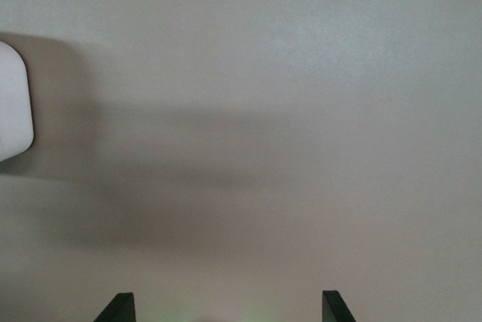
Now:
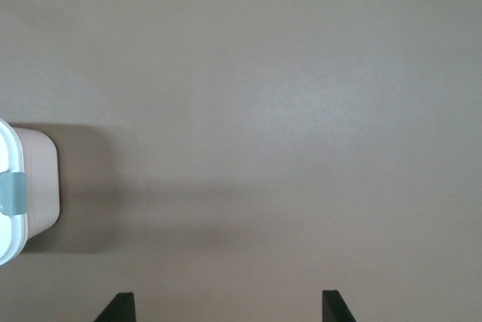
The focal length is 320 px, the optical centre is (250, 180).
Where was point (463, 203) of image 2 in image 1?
[471, 167]
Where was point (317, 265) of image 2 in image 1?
[303, 216]
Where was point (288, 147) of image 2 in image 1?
[284, 85]
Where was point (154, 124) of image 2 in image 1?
[133, 44]
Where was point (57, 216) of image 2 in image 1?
[30, 141]
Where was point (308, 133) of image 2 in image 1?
[309, 69]
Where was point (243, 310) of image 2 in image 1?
[222, 252]
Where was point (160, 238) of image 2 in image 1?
[140, 172]
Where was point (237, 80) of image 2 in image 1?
out of view
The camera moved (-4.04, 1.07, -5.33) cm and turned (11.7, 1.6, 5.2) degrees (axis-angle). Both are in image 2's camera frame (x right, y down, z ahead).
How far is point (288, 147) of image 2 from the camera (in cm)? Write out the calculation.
In image 1: (284, 85)
Lens distortion: small
Corrected for the turn = (284, 85) rotated by (-11.7, -1.6, -5.2) degrees = (268, 151)
Disparity in x = 268 − 288 = -20 px
Pixels from centre = 268 − 250 = 18 px
Depth = (focal length × move right − pixels from centre × move ahead) / disparity = (320 × (-4.04) − 18 × (-5.33)) / (-20) = (-1292.8 − (-95.94)) / (-20) = -1196.86 / (-20) = 59.8 cm
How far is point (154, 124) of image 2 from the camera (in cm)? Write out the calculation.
In image 1: (133, 44)
Lens distortion: small
Corrected for the turn = (133, 44) rotated by (-11.7, -1.6, -5.2) degrees = (122, 126)
Disparity in x = 122 − 154 = -32 px
Pixels from centre = 122 − 250 = -128 px
Depth = (focal length × move right − pixels from centre × move ahead) / disparity = (320 × (-4.04) − (-128) × (-5.33)) / (-32) = (-1292.8 − 682.24) / (-32) = -1975.04 / (-32) = 61.7 cm
